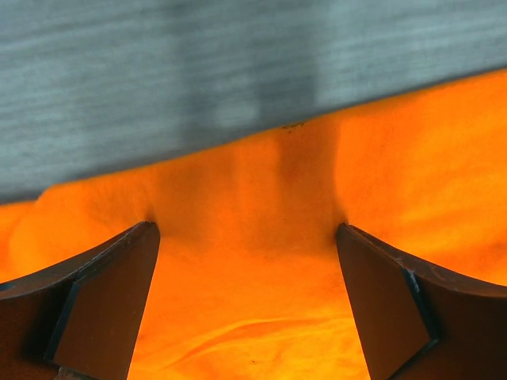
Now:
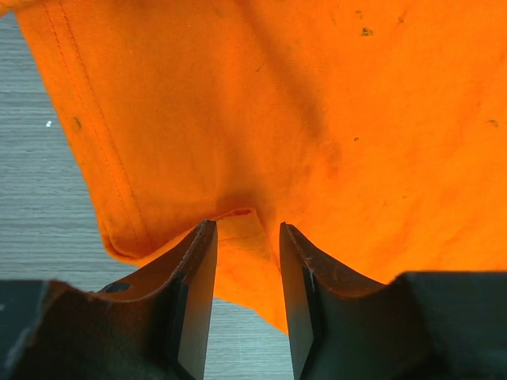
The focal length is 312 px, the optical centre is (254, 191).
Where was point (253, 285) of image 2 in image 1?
out of view
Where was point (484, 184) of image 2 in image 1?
out of view
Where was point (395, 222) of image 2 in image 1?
out of view
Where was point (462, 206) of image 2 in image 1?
out of view
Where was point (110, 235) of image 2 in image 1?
out of view
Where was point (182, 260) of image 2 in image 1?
on the gripper
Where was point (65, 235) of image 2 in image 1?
out of view
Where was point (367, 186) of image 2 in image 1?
out of view
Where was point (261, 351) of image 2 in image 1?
out of view
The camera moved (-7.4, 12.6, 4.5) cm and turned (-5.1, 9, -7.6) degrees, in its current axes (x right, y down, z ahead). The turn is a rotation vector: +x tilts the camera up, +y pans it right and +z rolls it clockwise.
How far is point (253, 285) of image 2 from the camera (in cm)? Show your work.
Match in image 1: out of view, so can't triangulate
Depth ≈ 18.2 cm
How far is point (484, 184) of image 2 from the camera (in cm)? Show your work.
Match in image 1: out of view, so can't triangulate
Depth ≈ 16.3 cm
